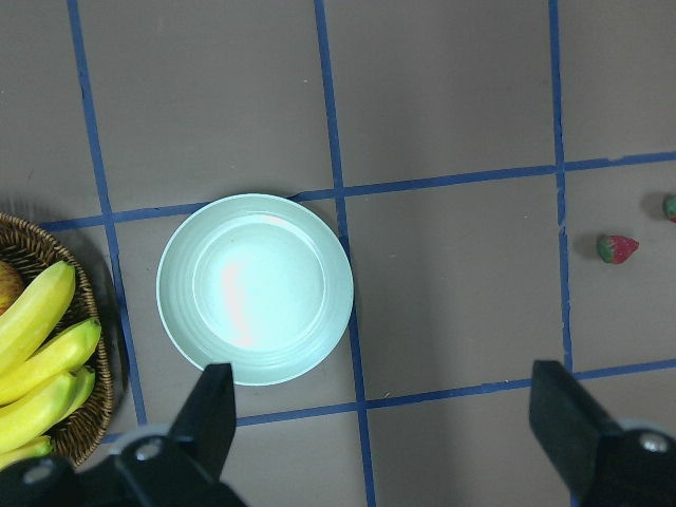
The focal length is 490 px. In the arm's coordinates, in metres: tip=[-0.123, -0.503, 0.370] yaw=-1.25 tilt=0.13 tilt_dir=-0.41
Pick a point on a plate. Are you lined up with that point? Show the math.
Plate: at (257, 289)
Spot straight below the gripper: (336, 253)
Offset right in the picture ≈ -0.082 m
Offset up in the picture ≈ -0.039 m
Picture right, in the arm's axes = (cos(yaw), sin(yaw)) = (cos(-1.25), sin(-1.25)) = (0.315, -0.949)
Picture up, in the arm's axes = (-sin(yaw), cos(yaw)) = (0.949, 0.315)
Move = offset right × picture right + offset up × picture up = -0.082 × (0.315, -0.949) + (-0.039) × (0.949, 0.315) = (-0.063, 0.066) m
Goal = tip + move = (-0.123, -0.503) + (-0.063, 0.066) = (-0.186, -0.437) m
Distance to move = √((-0.063)² + 0.066²) = 0.091 m
Lined up (within 0.02 m)? 0.091 ≥ 0.02, so no
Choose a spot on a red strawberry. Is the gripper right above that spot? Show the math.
Red strawberry: at (616, 248)
Spot straight below the gripper: (336, 253)
Offset right in the picture ≈ 0.292 m
Offset up in the picture ≈ -0.002 m
Picture right, in the arm's axes = (cos(yaw), sin(yaw)) = (cos(-1.25), sin(-1.25)) = (0.315, -0.949)
Picture up, in the arm's axes = (-sin(yaw), cos(yaw)) = (0.949, 0.315)
Move = offset right × picture right + offset up × picture up = 0.292 × (0.315, -0.949) + (-0.002) × (0.949, 0.315) = (0.090, -0.278) m
Goal = tip + move = (-0.123, -0.503) + (0.090, -0.278) = (-0.033, -0.781) m
Distance to move = √(0.090² + (-0.278)²) = 0.292 m
Lined up (within 0.02 m)? 0.292 ≥ 0.02, so no
